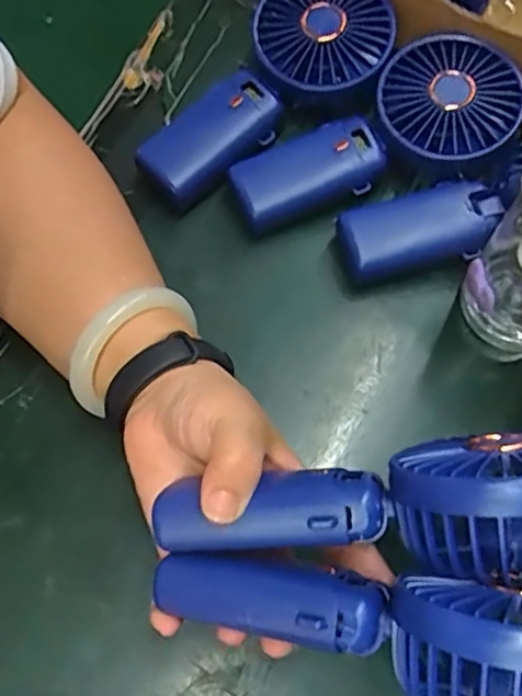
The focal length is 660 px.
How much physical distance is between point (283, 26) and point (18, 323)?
0.243 meters

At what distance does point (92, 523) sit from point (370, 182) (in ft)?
0.846

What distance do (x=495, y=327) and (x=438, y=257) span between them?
55mm

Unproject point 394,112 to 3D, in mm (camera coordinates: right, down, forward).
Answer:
(82, -144, 415)

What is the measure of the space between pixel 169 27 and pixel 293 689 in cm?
42.8

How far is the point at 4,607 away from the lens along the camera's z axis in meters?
0.338

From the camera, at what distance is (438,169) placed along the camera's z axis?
1.330 ft

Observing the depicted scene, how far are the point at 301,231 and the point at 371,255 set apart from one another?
5.0 cm

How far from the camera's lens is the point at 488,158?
40.4 centimetres

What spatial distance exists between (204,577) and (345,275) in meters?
0.213

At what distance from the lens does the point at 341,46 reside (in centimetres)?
42.1

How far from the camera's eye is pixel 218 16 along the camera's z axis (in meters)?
0.473

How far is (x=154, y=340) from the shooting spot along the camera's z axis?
0.324m

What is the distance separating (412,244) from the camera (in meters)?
0.393

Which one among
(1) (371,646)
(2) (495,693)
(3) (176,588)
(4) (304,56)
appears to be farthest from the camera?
(4) (304,56)

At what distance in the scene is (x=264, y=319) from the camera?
1.324 feet

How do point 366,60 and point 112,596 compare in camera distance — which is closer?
point 112,596

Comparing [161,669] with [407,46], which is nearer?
[161,669]

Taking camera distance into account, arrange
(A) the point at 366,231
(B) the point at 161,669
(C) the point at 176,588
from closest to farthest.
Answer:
1. (C) the point at 176,588
2. (B) the point at 161,669
3. (A) the point at 366,231

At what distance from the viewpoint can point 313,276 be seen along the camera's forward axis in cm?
41.3

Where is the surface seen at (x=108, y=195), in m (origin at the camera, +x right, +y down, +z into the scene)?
(-0.084, -0.083, 0.373)

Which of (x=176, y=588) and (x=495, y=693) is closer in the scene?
(x=495, y=693)

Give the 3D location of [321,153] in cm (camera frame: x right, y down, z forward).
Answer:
(3.7, -11.6, 40.5)
